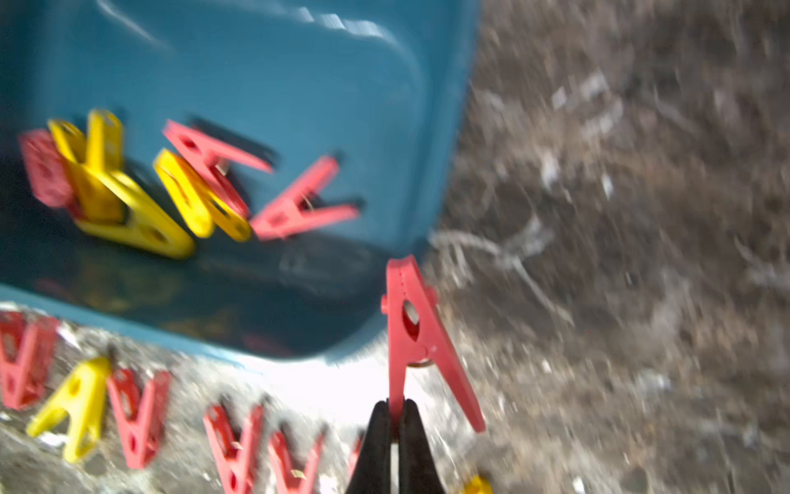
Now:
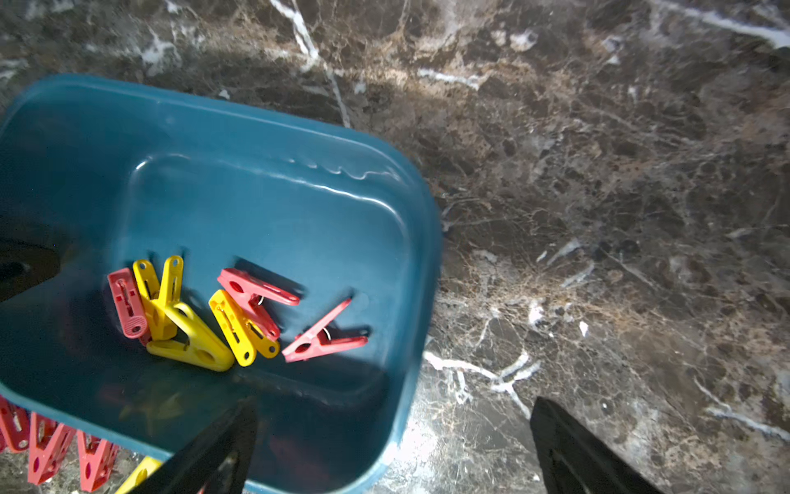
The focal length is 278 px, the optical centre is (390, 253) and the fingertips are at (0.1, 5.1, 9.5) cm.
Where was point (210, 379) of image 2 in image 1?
[167, 269]
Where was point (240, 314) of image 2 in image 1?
[195, 179]
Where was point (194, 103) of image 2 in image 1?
out of view
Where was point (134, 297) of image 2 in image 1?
[53, 159]
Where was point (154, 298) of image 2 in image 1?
[84, 162]
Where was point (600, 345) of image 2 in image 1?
[626, 207]
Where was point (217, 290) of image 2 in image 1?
[162, 149]
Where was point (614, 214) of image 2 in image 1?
[650, 41]
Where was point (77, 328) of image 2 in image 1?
out of view
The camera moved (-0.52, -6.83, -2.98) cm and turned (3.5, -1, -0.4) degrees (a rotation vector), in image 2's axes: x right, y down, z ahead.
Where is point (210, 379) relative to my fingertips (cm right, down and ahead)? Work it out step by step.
Same point in image 1: (167, 269)
Lens distortion: small
Corrected for the turn = (167, 269) rotated by (-3.5, 1, 0.4) degrees = (174, 284)
Disparity in y = 284 − 379 = -95 px
Pixels from centre = 284 − 253 = 31 px
Depth = (focal length × move down − pixels from centre × move ahead) / disparity = (278 × (-6.83) − 31 × (-2.98)) / (-95) = (-1898.74 − (-92.38)) / (-95) = -1806.36 / (-95) = 19.0 cm
Right of the camera ≈ -12.3 cm
Down from the camera ≈ 8.1 cm
From the fingertips = (right, down, depth) − fingertips = (-12.3, 8.1, 19.0) − (0.1, 5.1, 9.5) = (-12.4, 3.0, 9.5) cm
Is that point where the fingertips would close? no
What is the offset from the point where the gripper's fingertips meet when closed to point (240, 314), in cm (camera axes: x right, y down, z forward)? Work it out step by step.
Same point in image 1: (195, 179)
Lens distortion: small
Corrected for the turn = (195, 179) rotated by (-3.5, 1, 0.4) degrees = (205, 196)
Disparity in y = 196 − 314 = -118 px
Pixels from centre = 196 − 253 = -57 px
Depth = (focal length × move down − pixels from centre × move ahead) / disparity = (278 × (-6.83) − (-57) × (-2.98)) / (-118) = (-1898.74 − 169.86) / (-118) = -2068.6 / (-118) = 17.5 cm
Right of the camera ≈ -9.5 cm
Down from the camera ≈ 3.6 cm
From the fingertips = (right, down, depth) − fingertips = (-9.5, 3.6, 17.5) − (0.1, 5.1, 9.5) = (-9.6, -1.5, 8.0) cm
Is that point where the fingertips would close? no
